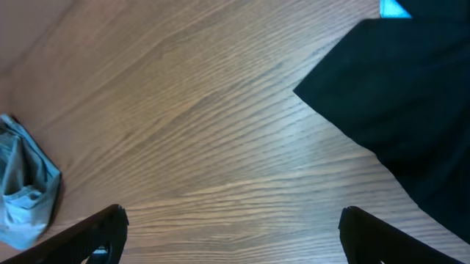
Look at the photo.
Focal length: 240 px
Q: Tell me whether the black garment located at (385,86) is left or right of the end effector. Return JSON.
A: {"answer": "right"}
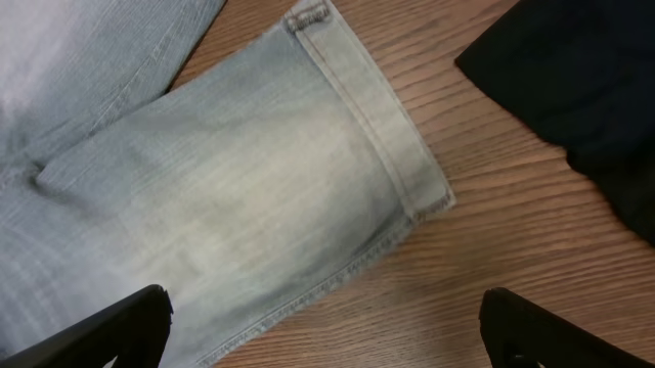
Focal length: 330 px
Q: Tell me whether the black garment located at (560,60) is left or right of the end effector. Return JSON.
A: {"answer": "right"}
